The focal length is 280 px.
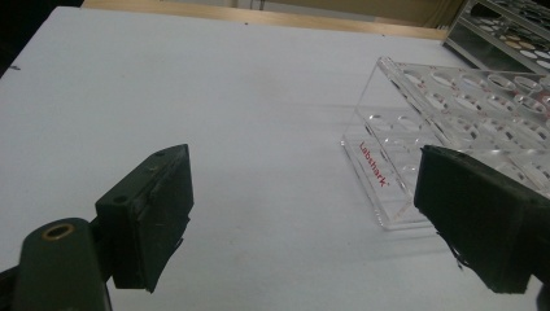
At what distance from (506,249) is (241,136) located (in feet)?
0.549

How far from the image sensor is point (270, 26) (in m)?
0.359

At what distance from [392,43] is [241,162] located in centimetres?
31.8

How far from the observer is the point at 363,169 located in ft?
0.644

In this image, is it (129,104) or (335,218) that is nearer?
(335,218)

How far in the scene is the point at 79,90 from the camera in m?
0.212

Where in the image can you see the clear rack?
[454,130]

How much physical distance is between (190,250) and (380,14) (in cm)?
177.6

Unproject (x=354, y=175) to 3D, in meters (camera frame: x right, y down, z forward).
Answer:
(0.057, 0.014, 0.202)

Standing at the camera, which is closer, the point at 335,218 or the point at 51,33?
the point at 335,218

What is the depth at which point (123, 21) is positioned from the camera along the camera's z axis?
0.298m

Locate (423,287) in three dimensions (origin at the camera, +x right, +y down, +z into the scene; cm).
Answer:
(8.2, 7.2, 15.4)

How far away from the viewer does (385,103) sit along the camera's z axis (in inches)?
7.91

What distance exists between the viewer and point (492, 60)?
0.352 m

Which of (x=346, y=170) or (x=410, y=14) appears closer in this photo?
(x=346, y=170)

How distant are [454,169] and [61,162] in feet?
0.652

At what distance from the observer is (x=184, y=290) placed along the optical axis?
13.1 centimetres

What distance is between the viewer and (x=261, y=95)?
25.0cm
